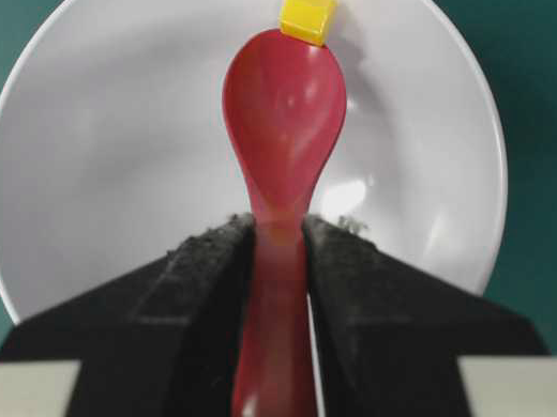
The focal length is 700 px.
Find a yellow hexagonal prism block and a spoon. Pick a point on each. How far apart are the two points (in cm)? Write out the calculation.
Yellow hexagonal prism block: at (307, 13), depth ≈ 19.8 cm
Spoon: at (282, 142), depth ≈ 18.4 cm
Offset in the image plane ≈ 3.9 cm
Depth offset = 19.8 - 18.4 = 1.4 cm
Distance = √(offset in the image plane² + depth offset²) = √(3.9² + 1.4²) = 4.1 cm
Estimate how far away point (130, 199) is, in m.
0.24
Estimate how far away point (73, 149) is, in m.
0.23
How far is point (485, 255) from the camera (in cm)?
19.1
